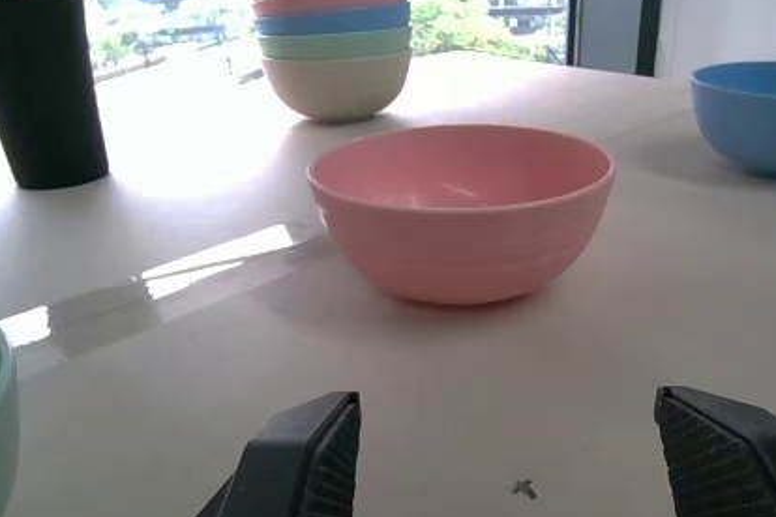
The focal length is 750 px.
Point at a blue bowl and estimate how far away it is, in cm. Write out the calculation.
Pixel: (381, 17)
Edge pixels: (258, 31), (409, 13)
Span in the image = √((409 - 258)² + (31 - 13)²) = 152 px
Actual span ≈ 11.7 cm
Distance = focal length · actual span / span in the image = 750 · 11.7 / 152 = 57.7 cm
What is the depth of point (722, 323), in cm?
30.1
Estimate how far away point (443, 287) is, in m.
0.299
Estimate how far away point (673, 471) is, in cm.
10.2
